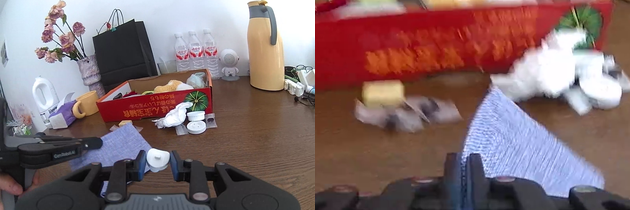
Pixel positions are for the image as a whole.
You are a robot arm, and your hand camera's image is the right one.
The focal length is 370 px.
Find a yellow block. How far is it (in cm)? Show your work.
Pixel: (383, 92)
Edge pixels: (361, 95), (404, 92)
Span in pixels = √((404 - 361)² + (95 - 92)²) = 43 px
Real span ≈ 3.5 cm
Distance = focal length × real span / span in pixels = 370 × 3.5 / 43 = 30.1 cm
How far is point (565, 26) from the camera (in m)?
0.341
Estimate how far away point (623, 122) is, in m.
0.289
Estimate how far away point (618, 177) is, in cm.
23.4
